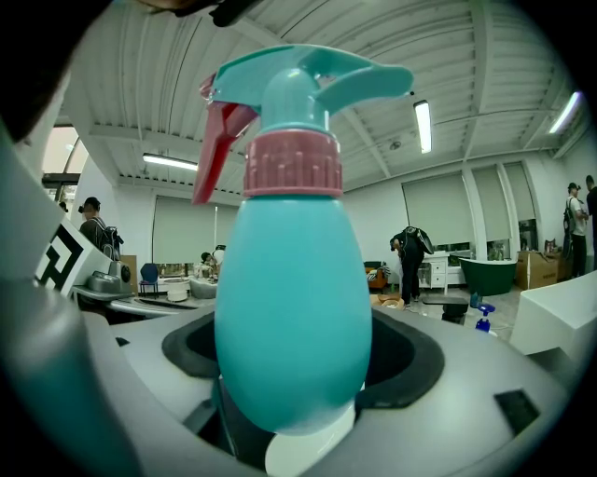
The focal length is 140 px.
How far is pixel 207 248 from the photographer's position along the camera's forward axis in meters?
3.687

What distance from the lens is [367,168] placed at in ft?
9.777

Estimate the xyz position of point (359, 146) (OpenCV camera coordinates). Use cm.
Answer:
(117.7, -170.0, 225.8)

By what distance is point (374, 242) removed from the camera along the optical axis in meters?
3.385

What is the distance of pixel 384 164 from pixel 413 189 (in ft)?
3.549

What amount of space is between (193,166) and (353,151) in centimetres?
294.4

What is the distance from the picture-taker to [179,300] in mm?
2351

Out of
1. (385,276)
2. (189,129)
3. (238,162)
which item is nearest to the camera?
(189,129)

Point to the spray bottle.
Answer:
(291,279)

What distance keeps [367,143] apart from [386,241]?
2335 mm

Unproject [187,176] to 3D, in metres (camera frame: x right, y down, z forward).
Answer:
(-2.673, -1.474, 2.765)

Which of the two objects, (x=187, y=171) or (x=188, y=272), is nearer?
(x=187, y=171)

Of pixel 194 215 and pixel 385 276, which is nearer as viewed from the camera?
pixel 385 276

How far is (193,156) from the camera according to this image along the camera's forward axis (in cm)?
209.9

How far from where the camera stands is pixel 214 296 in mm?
2776

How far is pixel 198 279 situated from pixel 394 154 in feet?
16.967

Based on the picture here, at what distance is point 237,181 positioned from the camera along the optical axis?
11.140ft

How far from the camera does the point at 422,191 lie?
2.628 metres
